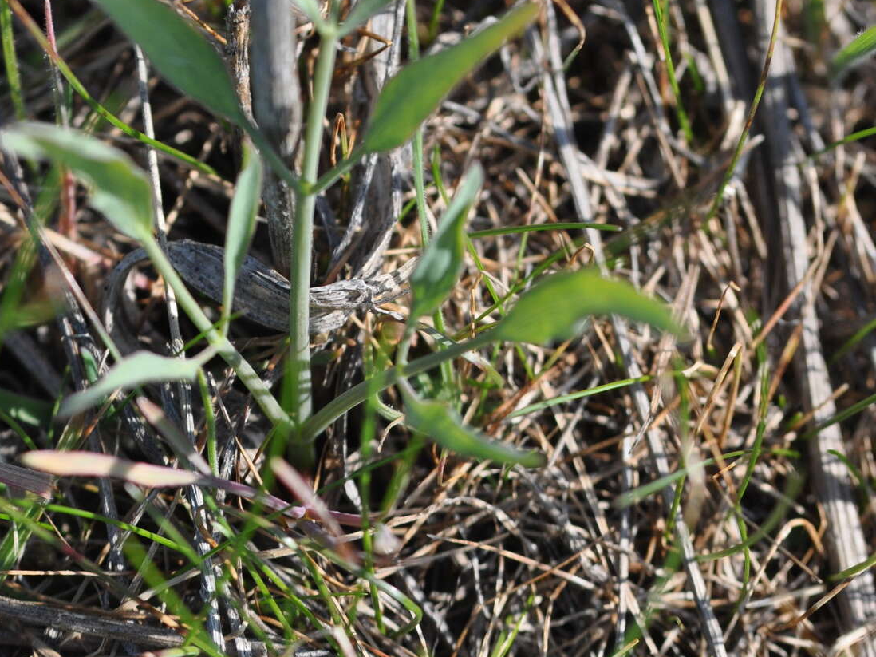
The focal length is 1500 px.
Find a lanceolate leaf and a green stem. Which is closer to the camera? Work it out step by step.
Lanceolate leaf: at (561, 314), depth: about 17.0 cm
Green stem: at (308, 235), depth: about 19.6 cm
Comparison: 17.0 < 19.6
Closer to the camera: lanceolate leaf
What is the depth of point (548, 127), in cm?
27.2
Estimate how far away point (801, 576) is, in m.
0.25
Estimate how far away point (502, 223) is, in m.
0.27
